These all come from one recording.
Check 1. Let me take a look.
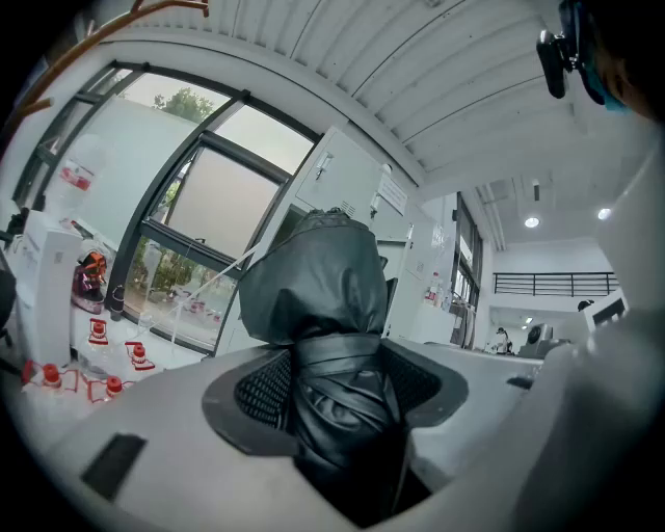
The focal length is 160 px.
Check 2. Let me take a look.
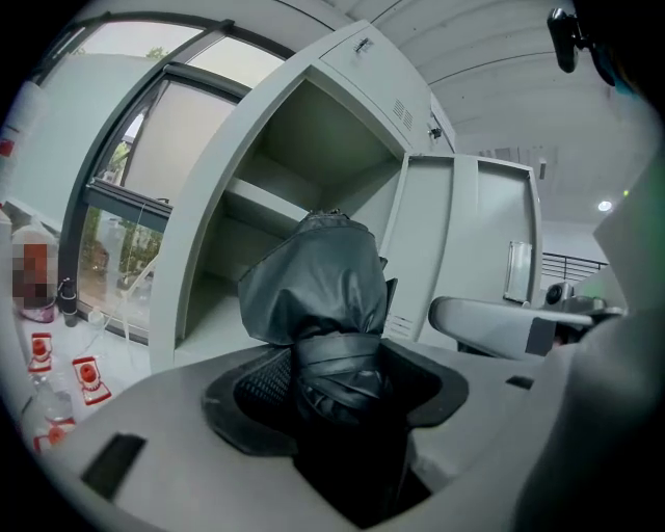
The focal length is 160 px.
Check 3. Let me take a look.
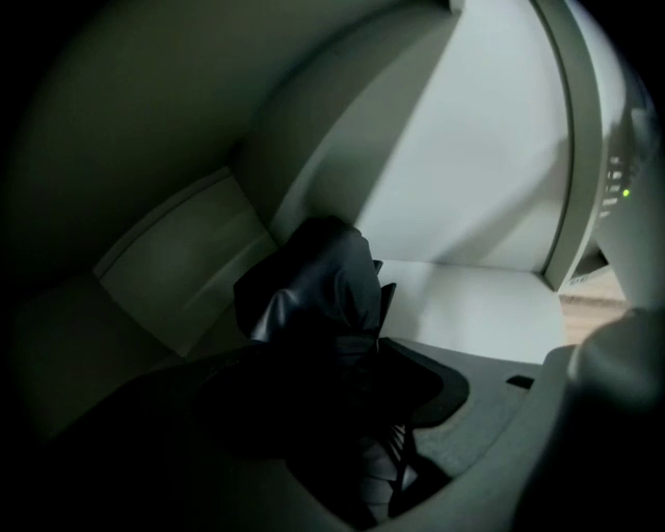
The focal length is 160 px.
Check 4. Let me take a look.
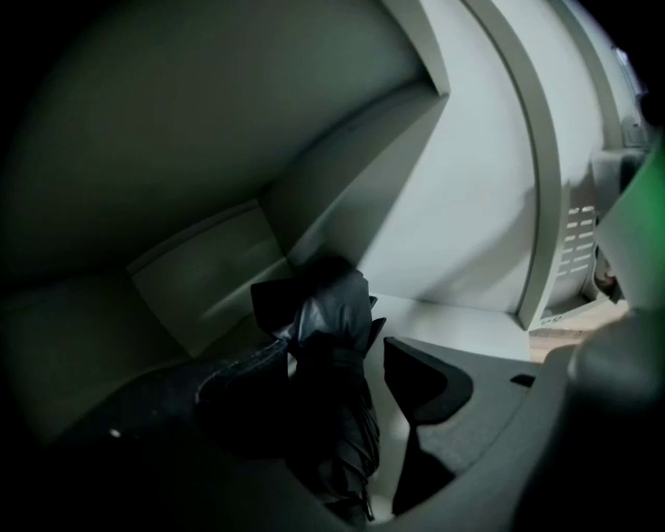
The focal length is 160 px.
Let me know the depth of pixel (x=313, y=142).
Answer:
about 15.1 cm
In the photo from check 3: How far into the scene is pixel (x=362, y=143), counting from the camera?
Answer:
about 10.8 cm
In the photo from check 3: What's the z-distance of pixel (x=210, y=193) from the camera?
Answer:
about 22.1 cm
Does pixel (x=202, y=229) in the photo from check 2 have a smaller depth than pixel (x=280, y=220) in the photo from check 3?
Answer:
yes
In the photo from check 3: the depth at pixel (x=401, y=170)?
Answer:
about 10.9 cm
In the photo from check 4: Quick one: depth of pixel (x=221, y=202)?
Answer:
about 21.6 cm
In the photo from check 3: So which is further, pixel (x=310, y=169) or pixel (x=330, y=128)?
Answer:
pixel (x=310, y=169)
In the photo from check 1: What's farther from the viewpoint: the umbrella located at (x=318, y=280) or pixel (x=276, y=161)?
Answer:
pixel (x=276, y=161)
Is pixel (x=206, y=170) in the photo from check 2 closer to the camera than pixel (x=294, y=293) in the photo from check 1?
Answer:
no
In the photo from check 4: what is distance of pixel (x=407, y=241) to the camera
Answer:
about 15.6 cm
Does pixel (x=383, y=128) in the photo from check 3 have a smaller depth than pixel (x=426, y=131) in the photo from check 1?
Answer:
yes
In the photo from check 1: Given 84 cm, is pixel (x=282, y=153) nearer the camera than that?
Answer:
no
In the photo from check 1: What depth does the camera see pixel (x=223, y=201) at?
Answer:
about 104.6 cm
